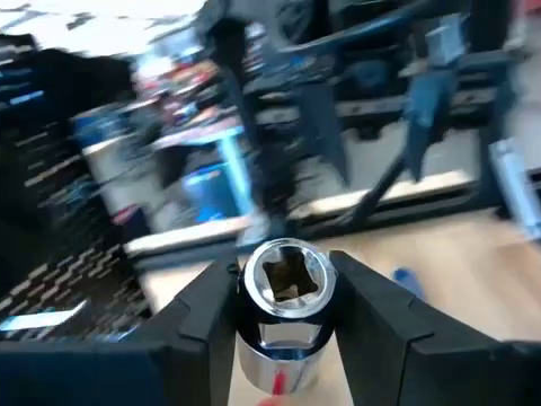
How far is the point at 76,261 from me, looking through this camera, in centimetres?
39.4 centimetres
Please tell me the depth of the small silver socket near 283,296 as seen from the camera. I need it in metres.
0.087 metres
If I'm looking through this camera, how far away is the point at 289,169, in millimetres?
635 millimetres
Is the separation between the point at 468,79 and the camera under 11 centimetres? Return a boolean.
False
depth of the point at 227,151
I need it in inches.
94.2 inches
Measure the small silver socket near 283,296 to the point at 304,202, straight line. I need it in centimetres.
63.6 centimetres
